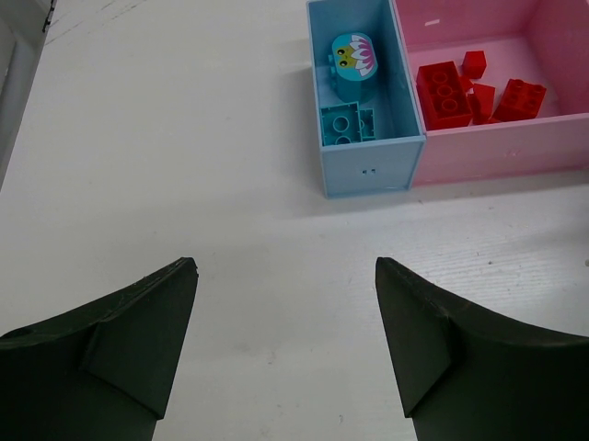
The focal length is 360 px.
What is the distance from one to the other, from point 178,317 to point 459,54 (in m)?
0.38

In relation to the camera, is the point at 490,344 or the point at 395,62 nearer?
the point at 490,344

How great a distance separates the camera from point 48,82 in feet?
1.43

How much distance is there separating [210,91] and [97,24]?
0.22m

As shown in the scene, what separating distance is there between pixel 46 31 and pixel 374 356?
1.950 feet

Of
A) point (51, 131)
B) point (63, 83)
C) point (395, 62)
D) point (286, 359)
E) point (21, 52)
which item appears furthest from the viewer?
point (21, 52)

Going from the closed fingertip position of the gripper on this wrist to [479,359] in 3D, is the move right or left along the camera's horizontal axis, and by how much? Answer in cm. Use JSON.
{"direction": "right", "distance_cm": 3.8}

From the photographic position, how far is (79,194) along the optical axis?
36.1cm

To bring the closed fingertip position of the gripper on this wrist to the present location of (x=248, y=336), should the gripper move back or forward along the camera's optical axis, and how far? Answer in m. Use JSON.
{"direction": "forward", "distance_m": 0.134}

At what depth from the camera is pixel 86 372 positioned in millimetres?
74

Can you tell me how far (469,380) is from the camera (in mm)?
67

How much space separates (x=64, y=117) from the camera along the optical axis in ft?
1.34

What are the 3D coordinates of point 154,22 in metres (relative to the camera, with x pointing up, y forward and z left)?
(0.259, 0.453, 0.182)

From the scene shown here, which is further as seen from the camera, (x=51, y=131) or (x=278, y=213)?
(x=51, y=131)

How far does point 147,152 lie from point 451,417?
36.8 cm

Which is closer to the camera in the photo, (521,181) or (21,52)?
(521,181)

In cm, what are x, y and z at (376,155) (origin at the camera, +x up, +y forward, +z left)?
(5.1, 26.5, -5.9)

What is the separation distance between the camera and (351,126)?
0.981 feet

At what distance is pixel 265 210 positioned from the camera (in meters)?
0.33

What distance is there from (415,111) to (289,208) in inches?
5.16

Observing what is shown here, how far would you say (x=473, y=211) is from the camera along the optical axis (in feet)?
0.99

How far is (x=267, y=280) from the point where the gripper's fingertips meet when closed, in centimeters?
15.4

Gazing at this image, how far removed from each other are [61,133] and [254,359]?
1.090 feet

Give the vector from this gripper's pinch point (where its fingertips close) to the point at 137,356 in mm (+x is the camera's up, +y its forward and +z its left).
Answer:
(-19, -53, 37)

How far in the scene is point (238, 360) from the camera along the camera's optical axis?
27.7cm

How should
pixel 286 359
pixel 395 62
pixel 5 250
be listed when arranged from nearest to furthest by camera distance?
pixel 286 359
pixel 395 62
pixel 5 250

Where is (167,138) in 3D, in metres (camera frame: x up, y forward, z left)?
(0.091, 0.375, 0.136)
